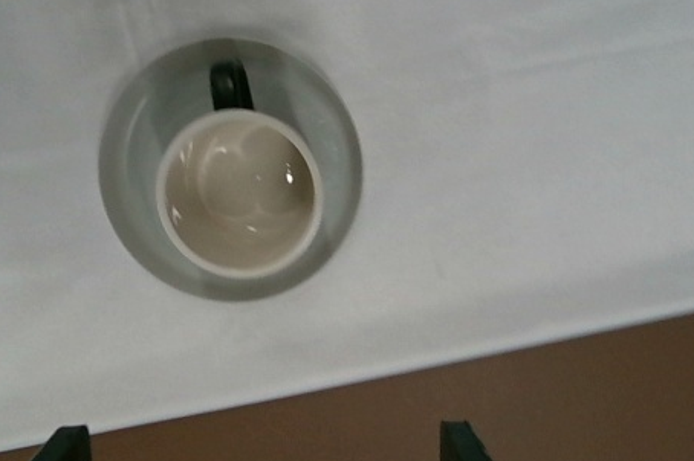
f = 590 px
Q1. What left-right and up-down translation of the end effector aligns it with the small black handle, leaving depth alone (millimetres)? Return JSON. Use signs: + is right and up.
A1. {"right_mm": -32, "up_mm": 120}

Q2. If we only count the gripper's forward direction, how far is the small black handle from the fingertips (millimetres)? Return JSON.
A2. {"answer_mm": 197}

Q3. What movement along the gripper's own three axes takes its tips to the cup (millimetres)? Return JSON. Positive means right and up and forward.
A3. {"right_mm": -34, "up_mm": 56, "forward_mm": 264}

